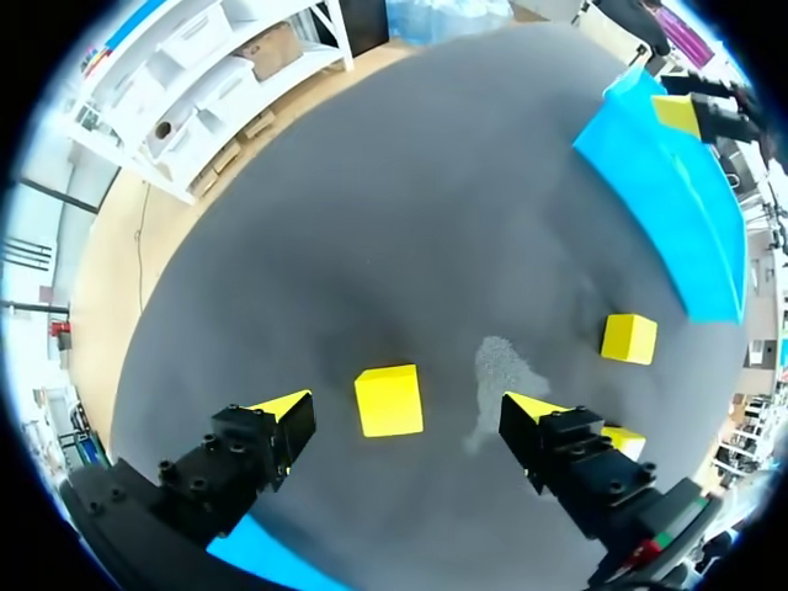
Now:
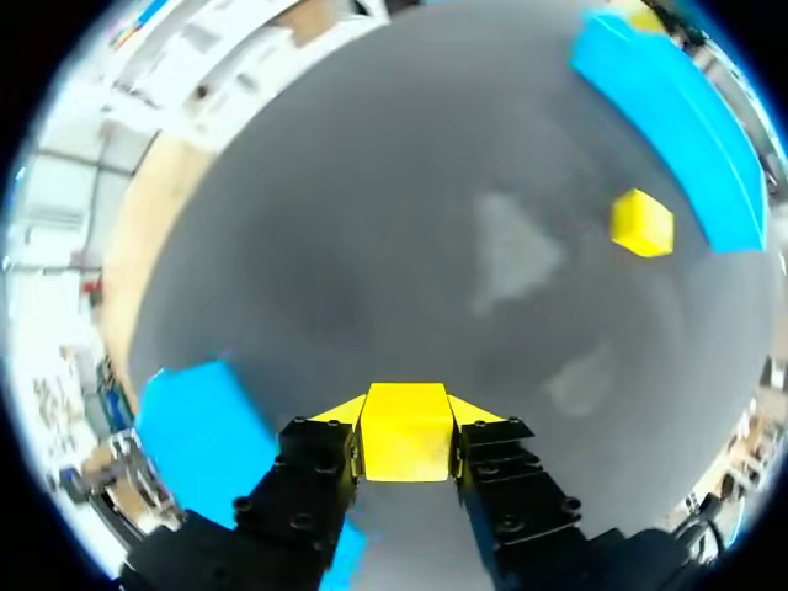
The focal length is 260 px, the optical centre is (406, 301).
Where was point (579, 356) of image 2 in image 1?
hidden
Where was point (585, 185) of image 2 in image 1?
[574, 304]
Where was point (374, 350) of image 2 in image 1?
[374, 485]
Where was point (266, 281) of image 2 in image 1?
hidden
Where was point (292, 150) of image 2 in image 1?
[250, 275]
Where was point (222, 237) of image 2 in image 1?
[191, 365]
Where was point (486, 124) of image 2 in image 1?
[474, 245]
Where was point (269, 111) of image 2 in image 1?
[217, 208]
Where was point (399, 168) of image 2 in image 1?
[378, 312]
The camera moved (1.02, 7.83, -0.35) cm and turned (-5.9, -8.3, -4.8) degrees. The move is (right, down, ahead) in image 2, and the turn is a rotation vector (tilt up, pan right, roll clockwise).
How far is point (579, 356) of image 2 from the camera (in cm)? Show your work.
In image 1: hidden, so can't triangulate
Estimated depth ≈ 14.0 cm
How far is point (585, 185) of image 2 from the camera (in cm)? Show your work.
In image 1: (574, 304)
Lens distortion: too large to triangulate
Estimated depth ≈ 13.5 cm
